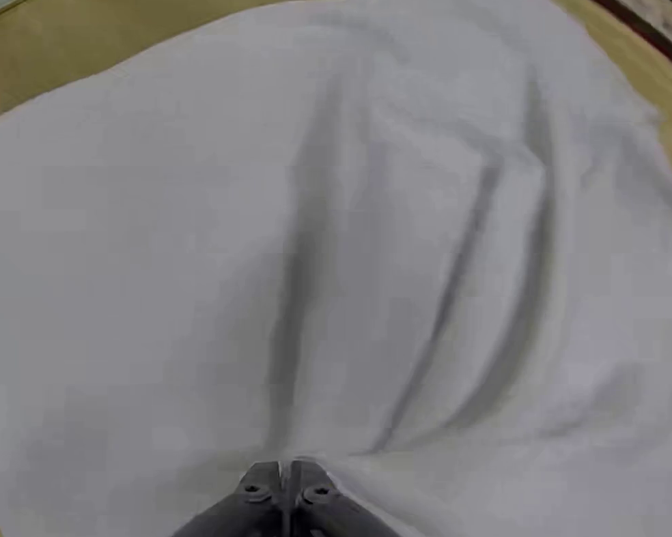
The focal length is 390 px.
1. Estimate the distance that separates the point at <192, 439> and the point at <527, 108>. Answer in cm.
30.3
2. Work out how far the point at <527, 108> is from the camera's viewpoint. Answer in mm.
261
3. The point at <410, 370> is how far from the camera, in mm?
159
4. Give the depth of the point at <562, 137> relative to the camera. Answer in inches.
9.9
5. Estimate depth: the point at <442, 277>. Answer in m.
0.179
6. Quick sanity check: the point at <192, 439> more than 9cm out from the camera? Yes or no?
yes
